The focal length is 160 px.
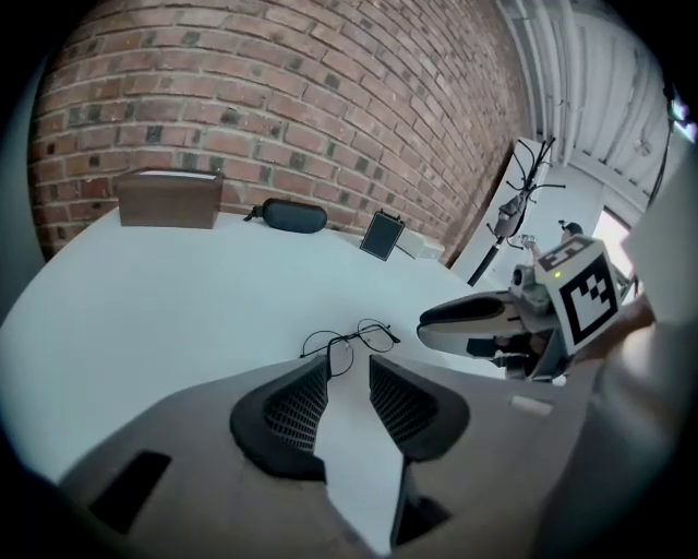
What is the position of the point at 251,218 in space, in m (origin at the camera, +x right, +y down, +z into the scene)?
(-0.228, -0.132, 0.341)

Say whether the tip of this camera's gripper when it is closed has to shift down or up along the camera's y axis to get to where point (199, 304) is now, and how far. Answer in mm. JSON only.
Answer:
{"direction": "up", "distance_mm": 22}

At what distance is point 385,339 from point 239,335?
179 millimetres

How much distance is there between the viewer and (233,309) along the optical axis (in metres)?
0.161

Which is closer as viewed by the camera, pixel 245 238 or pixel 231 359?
pixel 231 359

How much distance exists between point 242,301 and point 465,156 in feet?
3.567

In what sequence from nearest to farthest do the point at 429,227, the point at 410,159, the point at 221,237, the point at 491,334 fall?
the point at 491,334 → the point at 221,237 → the point at 410,159 → the point at 429,227

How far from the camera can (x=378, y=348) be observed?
199mm

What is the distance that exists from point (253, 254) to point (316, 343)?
0.188m

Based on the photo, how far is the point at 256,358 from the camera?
0.131 metres

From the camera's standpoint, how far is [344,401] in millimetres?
131

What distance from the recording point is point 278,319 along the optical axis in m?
0.178

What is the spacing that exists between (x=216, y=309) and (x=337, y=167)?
18.27 inches

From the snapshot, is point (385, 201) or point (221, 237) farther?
point (385, 201)

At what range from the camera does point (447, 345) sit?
144mm

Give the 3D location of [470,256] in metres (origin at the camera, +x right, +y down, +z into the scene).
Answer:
(0.948, -0.152, 1.111)

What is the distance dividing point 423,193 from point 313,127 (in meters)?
0.549

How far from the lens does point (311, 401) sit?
0.075 meters

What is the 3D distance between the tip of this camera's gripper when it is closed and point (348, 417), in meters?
0.073

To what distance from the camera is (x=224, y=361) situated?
11.4cm

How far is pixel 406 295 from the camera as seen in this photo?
1.138ft

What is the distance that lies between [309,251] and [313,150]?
0.927 feet

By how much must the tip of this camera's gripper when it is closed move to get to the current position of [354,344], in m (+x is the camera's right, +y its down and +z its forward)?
(-0.001, 0.031, 0.081)

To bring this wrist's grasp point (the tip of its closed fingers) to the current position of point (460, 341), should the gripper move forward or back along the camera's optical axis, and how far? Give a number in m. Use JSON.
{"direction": "forward", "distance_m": 0.021}

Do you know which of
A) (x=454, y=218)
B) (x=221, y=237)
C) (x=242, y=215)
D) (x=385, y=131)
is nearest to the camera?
(x=221, y=237)

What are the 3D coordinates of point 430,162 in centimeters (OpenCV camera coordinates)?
(34.1, -47.7, 57.1)

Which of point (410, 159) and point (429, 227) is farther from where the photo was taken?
point (429, 227)
